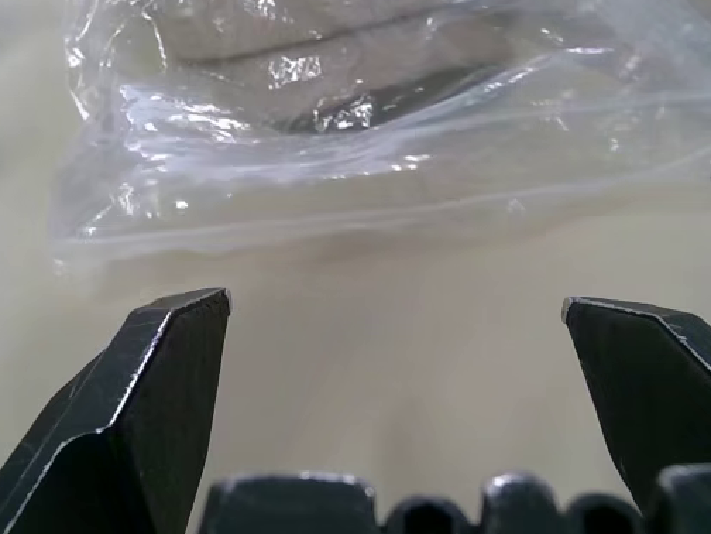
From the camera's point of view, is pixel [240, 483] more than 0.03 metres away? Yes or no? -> Yes
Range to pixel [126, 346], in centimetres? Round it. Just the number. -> 7
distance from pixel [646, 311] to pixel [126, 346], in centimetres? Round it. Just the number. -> 7
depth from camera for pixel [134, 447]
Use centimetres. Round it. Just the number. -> 6
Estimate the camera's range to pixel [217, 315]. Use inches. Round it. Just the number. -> 4
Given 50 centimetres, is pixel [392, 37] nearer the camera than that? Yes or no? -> Yes
